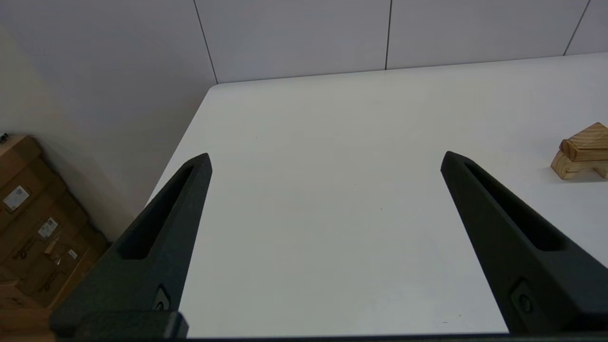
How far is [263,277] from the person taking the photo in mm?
327

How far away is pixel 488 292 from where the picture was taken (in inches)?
11.66

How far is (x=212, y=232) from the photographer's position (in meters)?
0.379

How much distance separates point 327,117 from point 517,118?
32.7 centimetres

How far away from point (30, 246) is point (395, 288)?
3.430 feet

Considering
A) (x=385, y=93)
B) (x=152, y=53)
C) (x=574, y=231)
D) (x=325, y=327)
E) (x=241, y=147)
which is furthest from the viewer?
(x=152, y=53)

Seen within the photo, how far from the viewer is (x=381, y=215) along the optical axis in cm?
37.9

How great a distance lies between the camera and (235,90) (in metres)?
0.684

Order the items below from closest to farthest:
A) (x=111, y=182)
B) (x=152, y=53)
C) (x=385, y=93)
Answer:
(x=385, y=93) < (x=152, y=53) < (x=111, y=182)

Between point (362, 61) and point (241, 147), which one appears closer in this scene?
point (241, 147)

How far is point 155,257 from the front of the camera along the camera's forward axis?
73mm

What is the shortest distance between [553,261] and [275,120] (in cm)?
53.0

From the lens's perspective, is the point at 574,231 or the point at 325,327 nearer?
the point at 325,327

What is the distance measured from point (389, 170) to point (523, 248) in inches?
14.65

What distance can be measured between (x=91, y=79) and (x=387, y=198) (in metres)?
0.729

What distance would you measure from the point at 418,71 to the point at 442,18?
115mm

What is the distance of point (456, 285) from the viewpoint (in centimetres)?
30.4

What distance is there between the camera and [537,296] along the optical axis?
0.234 feet

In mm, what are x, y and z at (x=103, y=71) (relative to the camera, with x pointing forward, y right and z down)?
(697, -472, -239)

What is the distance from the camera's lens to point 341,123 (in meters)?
0.546

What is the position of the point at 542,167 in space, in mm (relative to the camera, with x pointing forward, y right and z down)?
(422, 326, -11)

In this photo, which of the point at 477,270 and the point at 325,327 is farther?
the point at 477,270

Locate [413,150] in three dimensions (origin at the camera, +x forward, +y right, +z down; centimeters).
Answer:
(47.3, 16.1, -3.8)
